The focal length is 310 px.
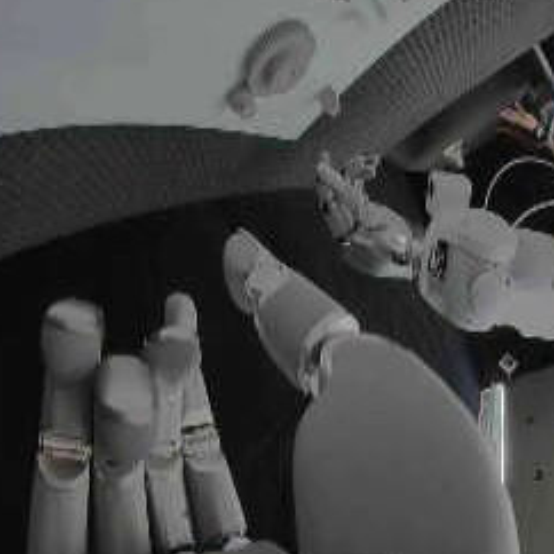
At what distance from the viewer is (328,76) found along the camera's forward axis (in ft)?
1.028

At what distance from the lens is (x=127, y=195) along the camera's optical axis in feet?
0.911

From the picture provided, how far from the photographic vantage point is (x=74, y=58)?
13.0 cm

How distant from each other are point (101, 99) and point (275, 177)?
0.356m

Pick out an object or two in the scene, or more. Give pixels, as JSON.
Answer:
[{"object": "board", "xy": [56, 5]}]

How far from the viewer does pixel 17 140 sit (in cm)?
13.9

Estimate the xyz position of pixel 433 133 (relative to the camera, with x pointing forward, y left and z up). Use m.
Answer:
(1.519, -0.827, 0.640)

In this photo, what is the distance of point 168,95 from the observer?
0.675ft

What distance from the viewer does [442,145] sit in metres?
1.534

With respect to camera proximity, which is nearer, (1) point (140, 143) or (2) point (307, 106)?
(1) point (140, 143)

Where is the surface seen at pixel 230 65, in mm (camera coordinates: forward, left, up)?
(219, 32, 130)

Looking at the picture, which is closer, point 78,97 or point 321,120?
point 78,97

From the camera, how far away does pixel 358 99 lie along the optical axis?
0.408 m

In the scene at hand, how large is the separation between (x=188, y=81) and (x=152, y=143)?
5.8cm

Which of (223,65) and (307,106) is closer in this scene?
(223,65)

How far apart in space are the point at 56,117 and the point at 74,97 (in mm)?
15

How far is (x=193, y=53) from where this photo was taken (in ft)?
0.618

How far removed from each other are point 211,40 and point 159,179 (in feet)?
0.458
